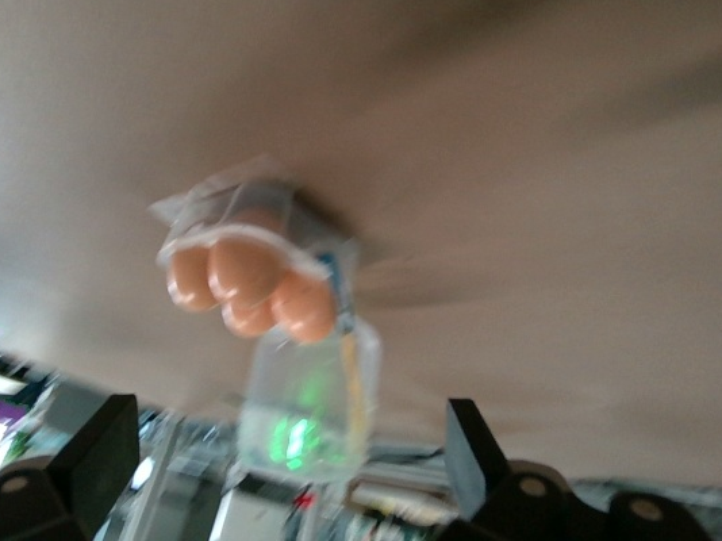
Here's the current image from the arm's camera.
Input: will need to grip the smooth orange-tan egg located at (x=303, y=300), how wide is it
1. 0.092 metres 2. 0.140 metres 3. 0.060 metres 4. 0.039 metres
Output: 4.
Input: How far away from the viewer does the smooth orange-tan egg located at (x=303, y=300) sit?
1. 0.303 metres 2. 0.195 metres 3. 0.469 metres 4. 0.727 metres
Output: 1.
